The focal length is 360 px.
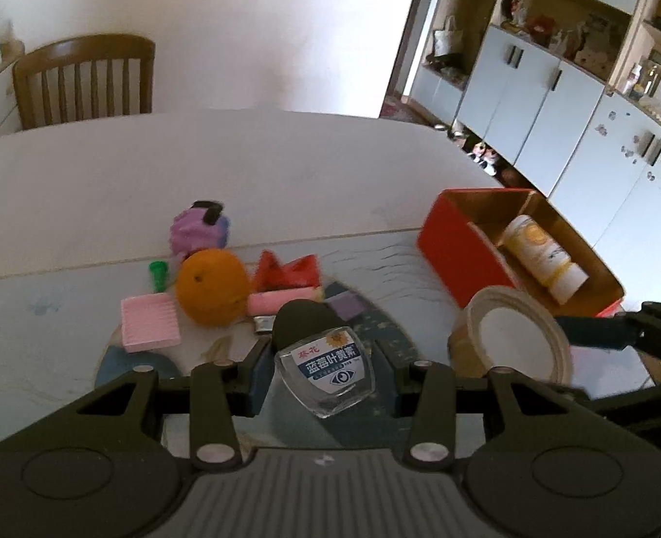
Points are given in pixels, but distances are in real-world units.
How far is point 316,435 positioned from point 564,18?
2.707 metres

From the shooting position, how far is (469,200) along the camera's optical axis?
365 mm

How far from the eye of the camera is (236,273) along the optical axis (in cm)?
23.9

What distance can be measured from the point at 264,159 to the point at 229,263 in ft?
0.736

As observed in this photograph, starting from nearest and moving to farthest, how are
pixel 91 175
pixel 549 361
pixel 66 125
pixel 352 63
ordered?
1. pixel 549 361
2. pixel 91 175
3. pixel 66 125
4. pixel 352 63

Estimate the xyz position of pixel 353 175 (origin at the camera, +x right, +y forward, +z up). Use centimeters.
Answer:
(2.8, 43.9, 11.5)

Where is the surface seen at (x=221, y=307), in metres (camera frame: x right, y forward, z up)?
(-0.070, 0.228, -0.025)

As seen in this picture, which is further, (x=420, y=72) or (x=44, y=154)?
(x=420, y=72)

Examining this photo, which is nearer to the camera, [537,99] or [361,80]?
[361,80]

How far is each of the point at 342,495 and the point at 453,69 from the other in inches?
119.00

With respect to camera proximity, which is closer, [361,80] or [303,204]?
[303,204]

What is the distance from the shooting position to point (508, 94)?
75.68 inches

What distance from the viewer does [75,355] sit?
0.206m

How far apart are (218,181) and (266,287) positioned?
6.31 inches

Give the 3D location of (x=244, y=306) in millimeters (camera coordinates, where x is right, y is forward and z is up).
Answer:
(-60, 248, -26)

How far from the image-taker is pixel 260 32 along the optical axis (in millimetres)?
935

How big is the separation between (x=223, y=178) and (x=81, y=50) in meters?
0.806

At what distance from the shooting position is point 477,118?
2227 millimetres

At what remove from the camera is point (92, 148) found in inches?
14.66

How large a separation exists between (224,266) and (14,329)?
0.184 m

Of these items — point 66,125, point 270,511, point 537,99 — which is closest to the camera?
point 270,511

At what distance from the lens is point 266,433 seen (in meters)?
0.209

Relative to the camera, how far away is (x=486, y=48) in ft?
6.462
